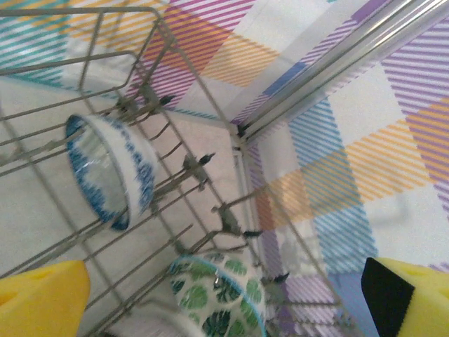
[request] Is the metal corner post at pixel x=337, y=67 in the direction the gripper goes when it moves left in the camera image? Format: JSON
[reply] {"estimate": "no"}
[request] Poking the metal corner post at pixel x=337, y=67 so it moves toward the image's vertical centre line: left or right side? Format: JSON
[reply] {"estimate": "right"}
